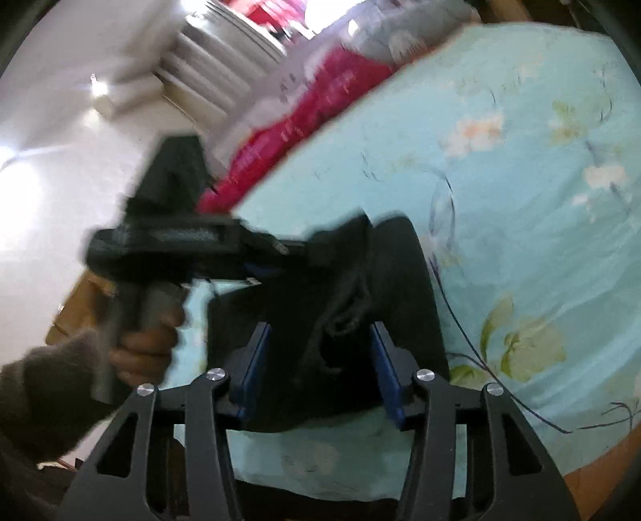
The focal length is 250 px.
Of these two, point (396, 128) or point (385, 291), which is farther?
point (396, 128)

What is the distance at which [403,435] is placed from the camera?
126 millimetres

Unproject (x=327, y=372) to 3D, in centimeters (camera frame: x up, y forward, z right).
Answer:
(-6.5, 13.9, 0.6)

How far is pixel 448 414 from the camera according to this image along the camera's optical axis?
0.057 metres

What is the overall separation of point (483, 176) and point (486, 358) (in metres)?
0.166

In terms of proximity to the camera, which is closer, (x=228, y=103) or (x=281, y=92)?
(x=281, y=92)

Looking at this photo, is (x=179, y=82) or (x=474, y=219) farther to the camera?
(x=179, y=82)

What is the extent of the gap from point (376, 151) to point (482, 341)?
0.383 metres

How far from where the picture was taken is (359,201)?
34.5 centimetres

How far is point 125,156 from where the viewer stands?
1.390 m

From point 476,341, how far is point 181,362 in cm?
60.6

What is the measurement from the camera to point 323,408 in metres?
0.148

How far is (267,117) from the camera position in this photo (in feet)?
5.304

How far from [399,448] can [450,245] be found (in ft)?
0.513

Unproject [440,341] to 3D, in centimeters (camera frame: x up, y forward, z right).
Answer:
(-4.6, 13.0, 7.4)

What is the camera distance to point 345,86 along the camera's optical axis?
79.6cm

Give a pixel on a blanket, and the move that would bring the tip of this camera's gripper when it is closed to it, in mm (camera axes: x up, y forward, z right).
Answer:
(300, 120), offset (664, 814, -74)

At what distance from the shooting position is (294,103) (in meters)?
1.515
